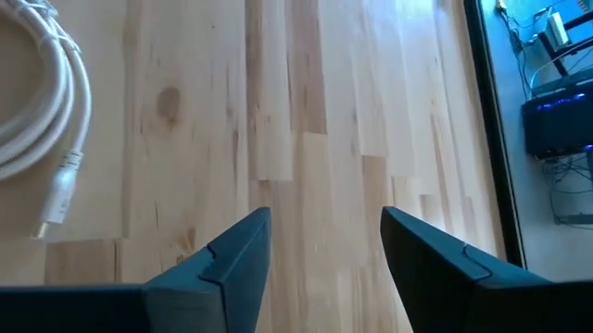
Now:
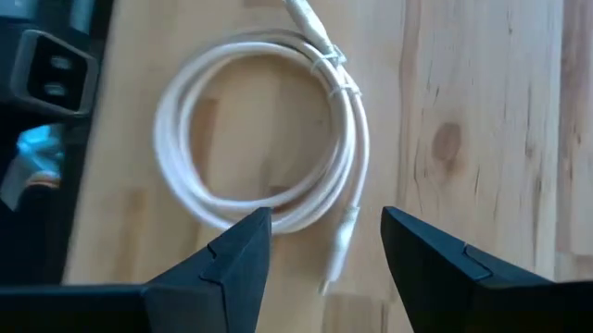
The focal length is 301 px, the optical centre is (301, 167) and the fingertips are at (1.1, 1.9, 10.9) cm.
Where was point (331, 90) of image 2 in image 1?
[40, 37]
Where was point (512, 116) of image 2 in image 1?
[217, 87]
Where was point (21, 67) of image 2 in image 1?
out of view
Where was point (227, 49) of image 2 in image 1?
out of view
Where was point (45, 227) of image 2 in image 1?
out of view
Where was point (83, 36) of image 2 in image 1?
out of view
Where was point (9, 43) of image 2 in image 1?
out of view
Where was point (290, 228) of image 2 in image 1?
out of view
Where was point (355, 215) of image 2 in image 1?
[78, 161]
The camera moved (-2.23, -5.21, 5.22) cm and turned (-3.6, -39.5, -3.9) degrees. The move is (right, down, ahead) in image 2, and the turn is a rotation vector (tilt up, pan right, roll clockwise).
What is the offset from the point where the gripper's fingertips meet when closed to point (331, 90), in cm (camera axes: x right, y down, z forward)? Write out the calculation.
In image 1: (40, 37)
Lens distortion: small
With the camera's turn undone = (40, 37) rotated by (3.6, 39.5, 3.9) degrees = (298, 41)
Parallax in y = 41 - 90 = -49 px
Pixels from centre = 41 - 167 = -126 px
Depth = (focal length · move down - pixels from centre · move ahead) / parallax = (301 · (-5.21) - (-126) · 5.22) / (-49) = (-1568.21 - (-657.72)) / (-49) = -910.49 / (-49) = 18.6 cm
Right of the camera = (x - centre x) · depth / focal length = (331 - 301) · 18.6 / 301 = 1.9 cm
Down from the camera = (y - centre y) · depth / focal length = (90 - 167) · 18.6 / 301 = -4.8 cm
From the fingertips = (right, down, depth) - fingertips = (1.9, -4.8, 18.6) - (1.1, 1.9, 10.9) = (0.8, -6.7, 7.7) cm
Is that point where the fingertips would close? no
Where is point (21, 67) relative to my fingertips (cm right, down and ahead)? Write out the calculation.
In image 1: out of view, so can't triangulate
Estimated depth ≈ 17.8 cm
Right of the camera ≈ -16.8 cm
Down from the camera ≈ -6.0 cm
From the fingertips = (right, down, depth) - fingertips = (-16.8, -6.0, 17.8) - (1.1, 1.9, 10.9) = (-17.9, -7.9, 6.9) cm
Is that point where the fingertips would close? no
